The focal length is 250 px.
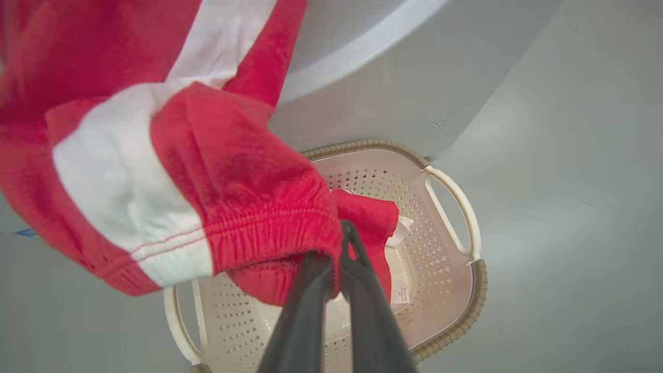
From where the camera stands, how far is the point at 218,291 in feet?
0.822

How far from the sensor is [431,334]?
240 mm

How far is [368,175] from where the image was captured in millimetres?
307
